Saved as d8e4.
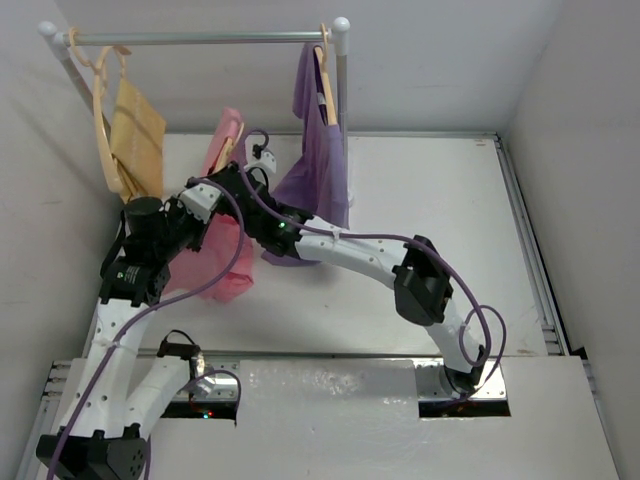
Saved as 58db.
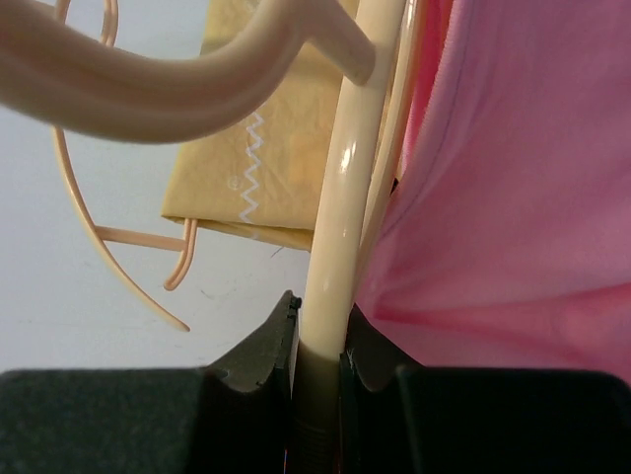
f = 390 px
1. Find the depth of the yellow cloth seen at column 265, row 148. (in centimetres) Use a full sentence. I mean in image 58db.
The estimated depth of the yellow cloth seen at column 265, row 148 from the camera is 29.5 cm.
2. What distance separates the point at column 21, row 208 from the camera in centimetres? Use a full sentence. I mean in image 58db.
The point at column 21, row 208 appears at a camera distance of 43.8 cm.
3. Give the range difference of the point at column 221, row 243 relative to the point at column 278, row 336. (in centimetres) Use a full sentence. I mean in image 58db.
The depth gap between the point at column 278, row 336 and the farther point at column 221, row 243 is 42.3 cm.
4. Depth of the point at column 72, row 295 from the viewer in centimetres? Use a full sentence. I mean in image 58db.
The point at column 72, row 295 appears at a camera distance of 45.5 cm.
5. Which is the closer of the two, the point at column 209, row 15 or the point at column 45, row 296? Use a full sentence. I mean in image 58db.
Of the point at column 209, row 15 and the point at column 45, row 296, the shallower in depth is the point at column 209, row 15.
